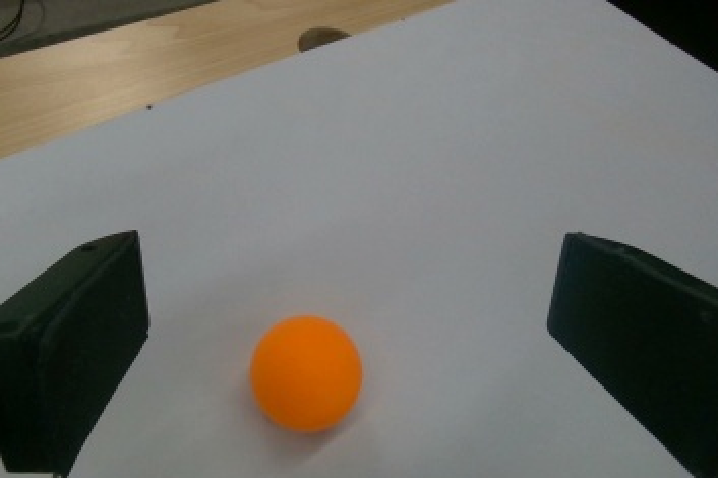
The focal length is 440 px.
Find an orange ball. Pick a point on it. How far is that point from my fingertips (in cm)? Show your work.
Where the fingertips would meet: at (340, 252), depth ~ 11.2 cm
Orange ball: at (306, 363), depth ~ 14.8 cm
Ahead = object depth - fingertip depth = 14.8 - 11.2 = 3.6 cm
Right of the fingertips ~ -0.8 cm
Down from the fingertips ~ 3.8 cm
Total distance = sqrt(ahead**2 + right**2 + down**2) = sqrt(3.6**2 + (-0.8)**2 + 3.8**2) = 5.3 cm
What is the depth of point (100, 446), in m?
0.157
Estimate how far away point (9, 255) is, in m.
0.189
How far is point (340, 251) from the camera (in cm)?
21.3
